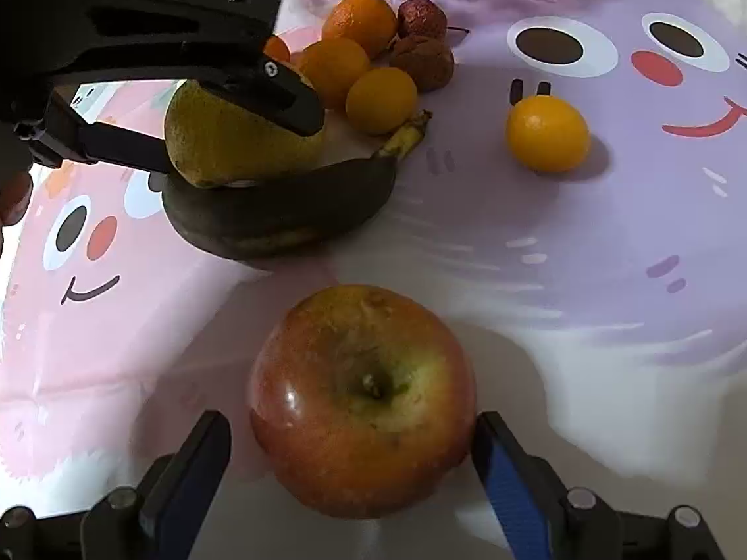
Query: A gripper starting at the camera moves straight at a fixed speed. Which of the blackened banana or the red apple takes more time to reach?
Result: The blackened banana.
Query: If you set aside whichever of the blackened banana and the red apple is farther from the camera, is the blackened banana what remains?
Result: No.
